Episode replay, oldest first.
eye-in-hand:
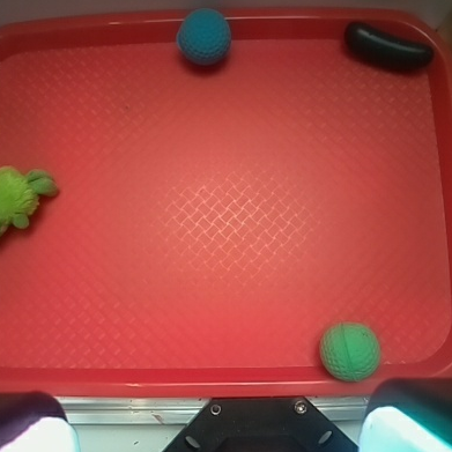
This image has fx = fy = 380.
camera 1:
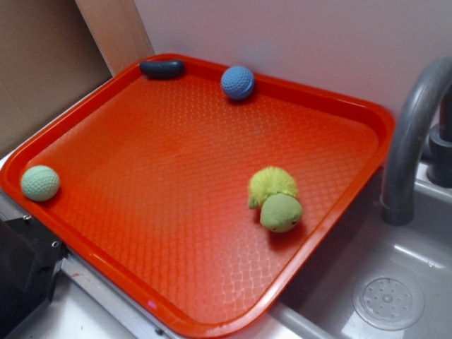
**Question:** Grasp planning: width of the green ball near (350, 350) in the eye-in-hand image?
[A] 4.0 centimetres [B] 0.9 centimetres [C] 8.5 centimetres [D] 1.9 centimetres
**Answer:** A

